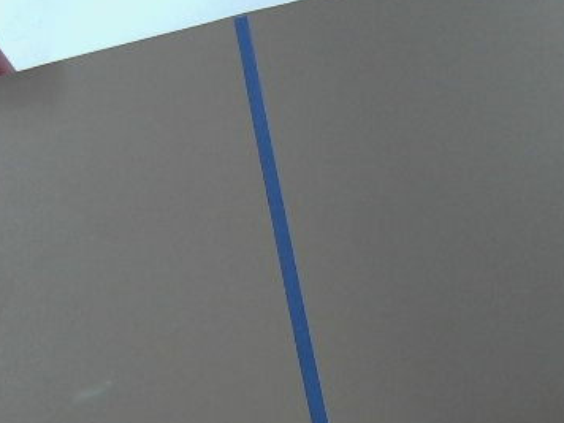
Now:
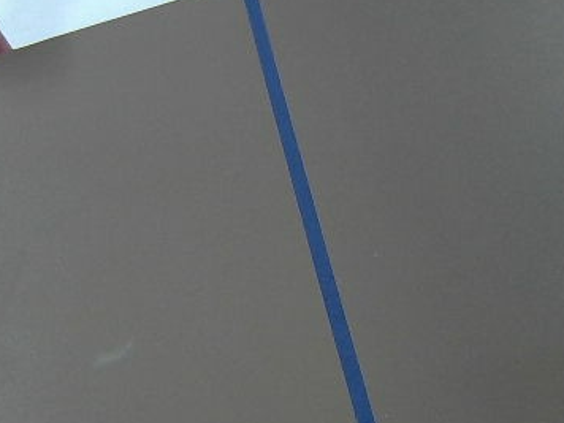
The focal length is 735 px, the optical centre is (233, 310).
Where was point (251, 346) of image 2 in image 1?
[225, 390]
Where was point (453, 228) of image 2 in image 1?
[426, 286]
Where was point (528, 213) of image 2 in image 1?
[499, 274]
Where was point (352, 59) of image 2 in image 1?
[339, 106]
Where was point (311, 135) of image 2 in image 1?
[295, 182]
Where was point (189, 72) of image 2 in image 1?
[179, 109]
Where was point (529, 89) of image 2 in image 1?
[510, 148]
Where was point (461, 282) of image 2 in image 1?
[430, 340]
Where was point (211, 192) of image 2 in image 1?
[195, 234]
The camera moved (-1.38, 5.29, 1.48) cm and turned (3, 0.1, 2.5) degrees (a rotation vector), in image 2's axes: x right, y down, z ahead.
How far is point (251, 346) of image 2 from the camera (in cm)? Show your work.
Match in image 1: (225, 390)
Lens distortion: small
With the camera's turn undone = (225, 390) rotated by (-3, -0.1, -2.5) degrees = (228, 429)
Disparity in y = 429 - 346 = 83 px
Pixels from centre = 429 - 310 = 119 px
Depth = (focal length * move down - pixels from centre * move ahead) / disparity = (735 * 5.29 - 119 * 1.48) / 83 = (3888.15 - 176.12) / 83 = 3712.03 / 83 = 44.7 cm
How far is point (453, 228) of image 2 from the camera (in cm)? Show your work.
Match in image 1: (426, 286)
Lens distortion: small
With the camera's turn undone = (426, 286) rotated by (-3, -0.1, -2.5) degrees = (424, 316)
Disparity in y = 316 - 228 = 88 px
Pixels from centre = 316 - 310 = 6 px
Depth = (focal length * move down - pixels from centre * move ahead) / disparity = (735 * 5.29 - 6 * 1.48) / 88 = (3888.15 - 8.88) / 88 = 3879.27 / 88 = 44.1 cm
